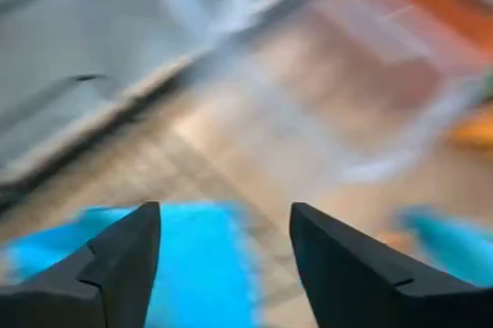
The turquoise cloth seen at (479, 256) closer than 300 millimetres to the fingertips? Reply YES or NO.
=> NO
